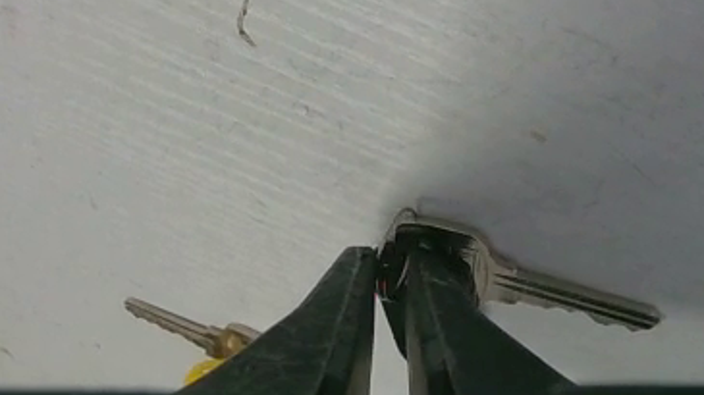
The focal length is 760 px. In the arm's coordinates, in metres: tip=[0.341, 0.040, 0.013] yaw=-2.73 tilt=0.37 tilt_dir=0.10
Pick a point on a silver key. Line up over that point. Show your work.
Silver key: pixel (500, 284)
Spot straight below the gripper: (395, 251)
Gap right in the picture ≈ 0.022 m
Gap up in the picture ≈ -0.005 m
Picture right, in the arm's axes = (cos(yaw), sin(yaw)) = (cos(-2.73), sin(-2.73)) = (-0.916, -0.400)
Picture up, in the arm's axes = (-sin(yaw), cos(yaw)) = (0.400, -0.916)
Move = gap right × picture right + gap up × picture up = 0.022 × (-0.916, -0.400) + (-0.005) × (0.400, -0.916) = (-0.022, -0.004) m
Target = tip + move = (0.341, 0.040) + (-0.022, -0.004) = (0.319, 0.036) m
Distance to move = √((-0.022)² + (-0.004)²) = 0.022 m
Already lined up (within 0.02 m)? 0.022 ≥ 0.02, so no
